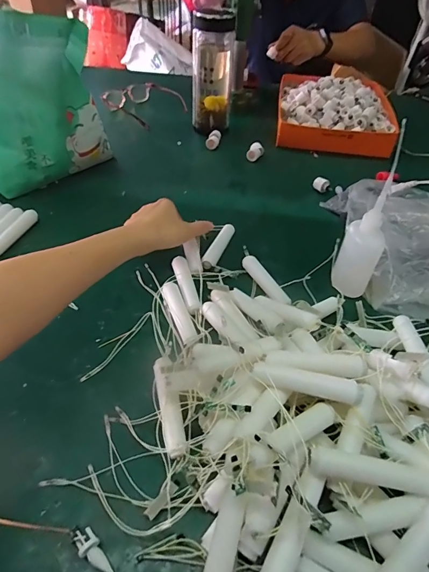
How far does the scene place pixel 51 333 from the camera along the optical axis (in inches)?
16.52

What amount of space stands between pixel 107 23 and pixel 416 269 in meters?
2.28

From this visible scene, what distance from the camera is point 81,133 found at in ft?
2.00

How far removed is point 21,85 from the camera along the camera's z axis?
49.6 centimetres

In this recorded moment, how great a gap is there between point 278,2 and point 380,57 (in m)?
0.97

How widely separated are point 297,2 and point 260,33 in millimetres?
146

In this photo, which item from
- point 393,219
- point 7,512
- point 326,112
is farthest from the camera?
point 326,112

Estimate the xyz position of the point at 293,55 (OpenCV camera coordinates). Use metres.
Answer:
(0.182, -0.534, 0.861)

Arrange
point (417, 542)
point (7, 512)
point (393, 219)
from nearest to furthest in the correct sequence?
point (417, 542)
point (7, 512)
point (393, 219)

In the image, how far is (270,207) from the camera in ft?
1.98

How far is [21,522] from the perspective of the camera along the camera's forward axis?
27.9 centimetres

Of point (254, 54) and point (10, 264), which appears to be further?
point (254, 54)

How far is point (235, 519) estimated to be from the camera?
263mm

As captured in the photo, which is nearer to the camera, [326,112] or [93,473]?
[93,473]

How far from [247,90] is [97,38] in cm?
169.5

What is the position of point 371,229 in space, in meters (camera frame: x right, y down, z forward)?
(0.173, -0.062, 0.408)

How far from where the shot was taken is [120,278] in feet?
1.59

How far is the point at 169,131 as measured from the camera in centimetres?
80.5

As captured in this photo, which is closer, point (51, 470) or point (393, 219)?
point (51, 470)

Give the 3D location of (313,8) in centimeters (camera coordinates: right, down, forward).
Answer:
(27.3, -76.7, 103.0)

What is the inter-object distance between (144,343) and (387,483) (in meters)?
0.26

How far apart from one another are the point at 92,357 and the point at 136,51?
200.6 cm

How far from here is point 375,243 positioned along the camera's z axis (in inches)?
16.10
